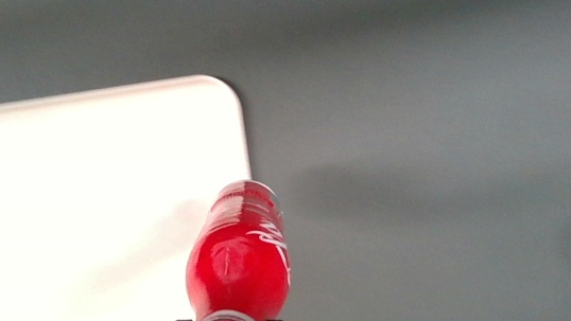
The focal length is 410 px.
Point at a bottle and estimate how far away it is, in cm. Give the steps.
Position in the image: (238, 272)
Edge pixels: (188, 297), (284, 299)
Apparent size = √((284 − 188)² + (299 − 297)²) = 96 px
True size ≈ 4.0 cm
Distance from the camera = focal length × true size / apparent size = 410 × 4.0 / 96 = 17.1 cm
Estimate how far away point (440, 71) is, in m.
0.385
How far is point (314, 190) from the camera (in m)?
0.416
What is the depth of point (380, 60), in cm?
38.4
